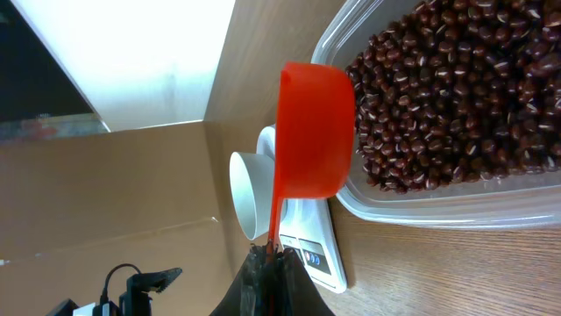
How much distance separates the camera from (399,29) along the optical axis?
0.156 metres

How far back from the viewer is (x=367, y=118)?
0.182 meters

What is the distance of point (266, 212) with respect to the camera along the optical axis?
343mm

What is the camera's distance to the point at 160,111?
1040mm

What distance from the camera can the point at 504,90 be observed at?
12.3 centimetres

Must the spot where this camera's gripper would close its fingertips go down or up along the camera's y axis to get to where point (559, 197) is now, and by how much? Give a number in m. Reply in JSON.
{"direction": "up", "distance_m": 0.023}

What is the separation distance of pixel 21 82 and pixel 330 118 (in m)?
1.077

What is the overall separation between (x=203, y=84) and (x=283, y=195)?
0.863 metres

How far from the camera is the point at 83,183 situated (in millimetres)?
1048

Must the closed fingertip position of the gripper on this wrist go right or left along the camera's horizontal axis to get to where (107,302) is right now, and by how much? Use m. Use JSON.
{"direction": "left", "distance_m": 0.248}

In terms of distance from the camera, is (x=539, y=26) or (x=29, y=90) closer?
(x=539, y=26)

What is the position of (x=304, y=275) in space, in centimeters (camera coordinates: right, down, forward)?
(0.7, 3.0, 7.3)

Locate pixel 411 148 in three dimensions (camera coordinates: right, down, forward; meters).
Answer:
(0.074, -0.005, 0.156)

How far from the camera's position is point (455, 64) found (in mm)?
135

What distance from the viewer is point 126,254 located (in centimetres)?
104.0

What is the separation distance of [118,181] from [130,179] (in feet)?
0.131

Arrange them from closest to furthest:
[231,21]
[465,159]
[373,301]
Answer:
[465,159]
[373,301]
[231,21]

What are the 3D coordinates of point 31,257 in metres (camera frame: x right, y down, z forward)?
(-0.837, 0.341, 0.958)

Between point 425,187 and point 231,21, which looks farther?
point 231,21

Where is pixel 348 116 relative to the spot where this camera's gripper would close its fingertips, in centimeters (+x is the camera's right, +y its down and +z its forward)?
(2.5, -4.9, 0.7)

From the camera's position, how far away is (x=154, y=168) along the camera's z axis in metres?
1.130

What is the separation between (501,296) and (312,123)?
0.575 ft

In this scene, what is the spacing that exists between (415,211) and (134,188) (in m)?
1.147

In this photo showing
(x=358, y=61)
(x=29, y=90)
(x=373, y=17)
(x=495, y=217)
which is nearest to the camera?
(x=495, y=217)

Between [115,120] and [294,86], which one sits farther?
[115,120]

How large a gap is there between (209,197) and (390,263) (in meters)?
0.988

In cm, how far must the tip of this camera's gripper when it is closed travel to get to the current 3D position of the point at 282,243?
38.2
